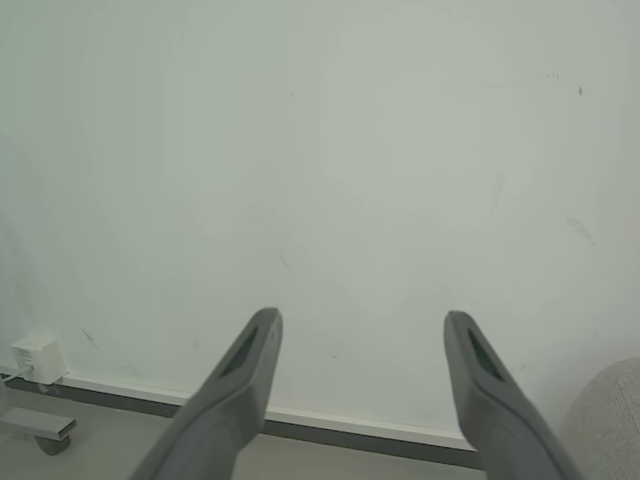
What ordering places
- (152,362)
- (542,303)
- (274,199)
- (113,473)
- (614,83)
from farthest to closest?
(152,362) > (113,473) > (274,199) > (542,303) > (614,83)

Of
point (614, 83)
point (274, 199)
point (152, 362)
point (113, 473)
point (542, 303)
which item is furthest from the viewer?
point (152, 362)

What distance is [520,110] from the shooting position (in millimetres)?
494

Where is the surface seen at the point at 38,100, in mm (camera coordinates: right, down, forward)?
(-467, -229, 758)

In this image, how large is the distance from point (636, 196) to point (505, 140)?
0.174 m

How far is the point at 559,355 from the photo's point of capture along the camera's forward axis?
554 mm

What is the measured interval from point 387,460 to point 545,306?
405mm

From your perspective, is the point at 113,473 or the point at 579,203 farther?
the point at 113,473

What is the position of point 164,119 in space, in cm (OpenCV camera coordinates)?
(-23.4, -18.0, 67.8)

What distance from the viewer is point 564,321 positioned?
0.539 meters

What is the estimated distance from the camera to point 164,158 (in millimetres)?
698

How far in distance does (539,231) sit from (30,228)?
35.97 inches

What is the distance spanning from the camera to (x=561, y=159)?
490mm

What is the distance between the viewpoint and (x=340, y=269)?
2.109 ft

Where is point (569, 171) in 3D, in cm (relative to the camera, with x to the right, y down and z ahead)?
(30.8, -8.7, 49.1)

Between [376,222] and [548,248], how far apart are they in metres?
0.240

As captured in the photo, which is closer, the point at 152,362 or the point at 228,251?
the point at 228,251

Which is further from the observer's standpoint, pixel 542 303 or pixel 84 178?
pixel 84 178

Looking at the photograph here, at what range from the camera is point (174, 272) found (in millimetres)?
762

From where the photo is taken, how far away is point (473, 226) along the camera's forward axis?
21.72 inches

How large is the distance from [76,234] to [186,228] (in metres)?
0.249

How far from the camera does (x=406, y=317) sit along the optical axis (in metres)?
0.626

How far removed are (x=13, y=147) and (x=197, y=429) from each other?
3.051 ft
